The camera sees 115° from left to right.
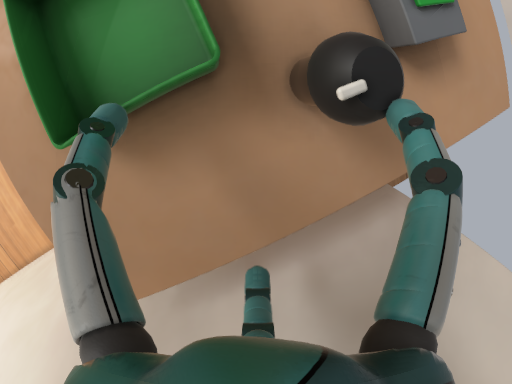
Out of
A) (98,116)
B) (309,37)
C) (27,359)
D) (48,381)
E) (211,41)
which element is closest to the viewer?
(98,116)

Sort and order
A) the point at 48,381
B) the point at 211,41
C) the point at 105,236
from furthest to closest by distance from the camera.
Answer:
1. the point at 48,381
2. the point at 211,41
3. the point at 105,236

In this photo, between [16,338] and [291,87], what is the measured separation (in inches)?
33.81

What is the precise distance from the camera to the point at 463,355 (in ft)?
0.407

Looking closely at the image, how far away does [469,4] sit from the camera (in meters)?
0.166

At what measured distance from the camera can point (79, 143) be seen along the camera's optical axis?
0.261ft

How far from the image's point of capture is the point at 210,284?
34.5 cm

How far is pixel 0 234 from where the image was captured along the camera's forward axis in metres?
0.916

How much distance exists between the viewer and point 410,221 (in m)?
0.063

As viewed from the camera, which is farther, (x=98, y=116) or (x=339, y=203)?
(x=339, y=203)

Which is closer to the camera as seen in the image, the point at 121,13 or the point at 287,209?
the point at 121,13

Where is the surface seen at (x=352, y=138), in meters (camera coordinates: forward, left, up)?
(0.209, -0.084, 0.047)

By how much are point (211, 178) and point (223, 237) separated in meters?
0.056

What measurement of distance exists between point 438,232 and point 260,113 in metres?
0.159

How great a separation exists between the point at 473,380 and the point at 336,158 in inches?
8.75

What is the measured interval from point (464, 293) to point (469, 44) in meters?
0.270

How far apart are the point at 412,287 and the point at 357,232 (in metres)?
0.279

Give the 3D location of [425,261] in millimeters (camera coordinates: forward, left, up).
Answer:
(51, -41, -17)

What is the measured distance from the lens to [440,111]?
21.2 cm

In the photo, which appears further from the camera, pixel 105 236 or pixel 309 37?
pixel 309 37

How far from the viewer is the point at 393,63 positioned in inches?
4.04

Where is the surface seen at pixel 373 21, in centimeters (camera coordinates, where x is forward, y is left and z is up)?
(17.0, -10.1, 14.7)

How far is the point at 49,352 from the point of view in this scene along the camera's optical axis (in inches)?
12.40
